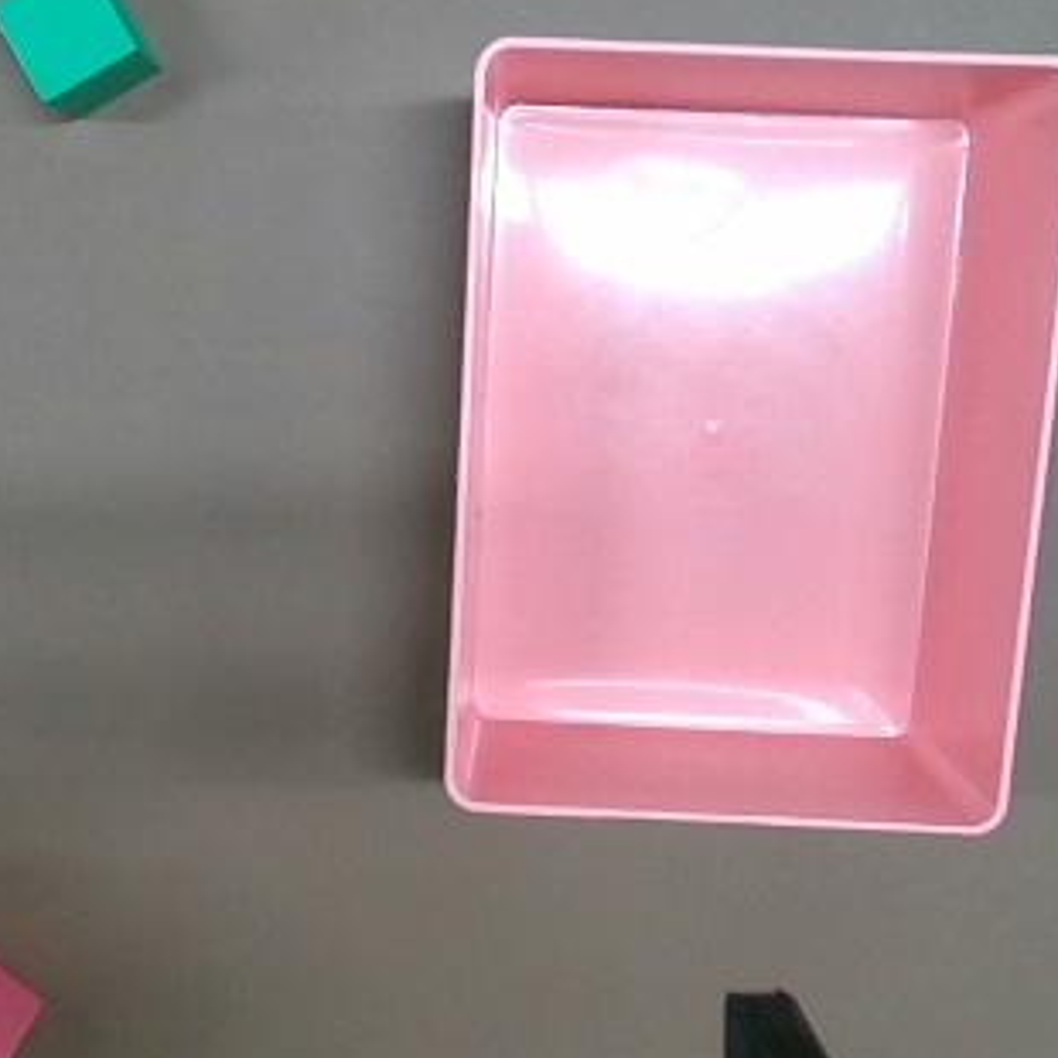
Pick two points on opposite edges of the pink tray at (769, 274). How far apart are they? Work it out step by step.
Physical size ≈ 32.7 cm
Opposite edges: (750, 822), (783, 51)
Size in pixels = sqrt((783 - 750)^2 + (822 - 51)^2) = 772 px
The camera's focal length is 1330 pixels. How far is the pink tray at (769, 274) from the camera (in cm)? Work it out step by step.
Depth = focal length * physical size / size in pixels = 1330 * 32.7 / 772 = 56.3 cm
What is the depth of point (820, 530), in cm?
64.5
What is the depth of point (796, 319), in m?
0.628
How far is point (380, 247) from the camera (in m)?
0.631
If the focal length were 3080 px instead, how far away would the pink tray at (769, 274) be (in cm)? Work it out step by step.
Depth = focal length * physical size / size in pixels = 3080 * 32.7 / 772 = 130.5 cm
